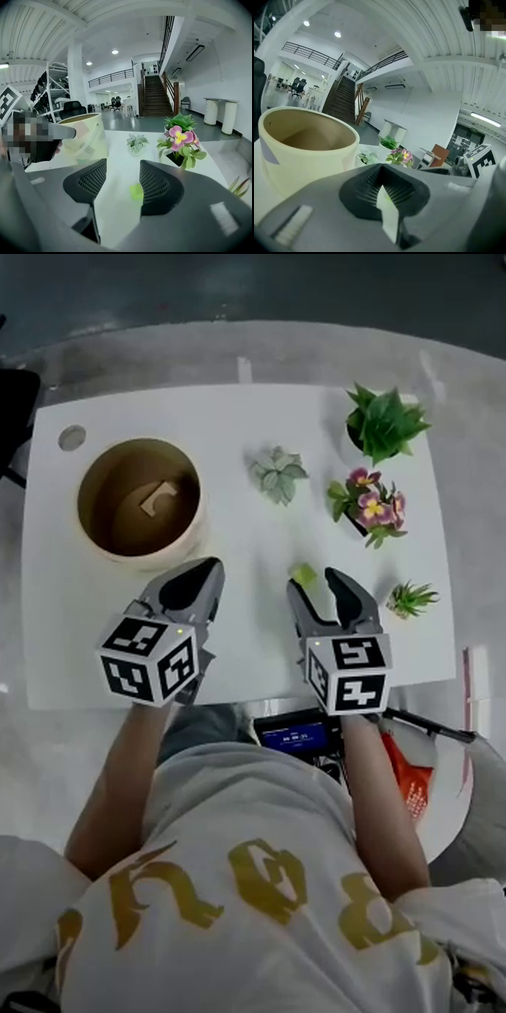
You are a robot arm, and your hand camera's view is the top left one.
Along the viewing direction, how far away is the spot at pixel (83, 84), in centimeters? 131.6 cm
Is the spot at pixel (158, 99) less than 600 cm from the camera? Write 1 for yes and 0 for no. 1
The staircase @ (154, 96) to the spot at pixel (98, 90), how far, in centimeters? 452.8 cm
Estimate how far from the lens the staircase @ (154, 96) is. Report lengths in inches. 130.0 in
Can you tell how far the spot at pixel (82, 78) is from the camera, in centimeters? 125.6 cm
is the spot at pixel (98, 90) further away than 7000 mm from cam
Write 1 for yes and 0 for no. 0
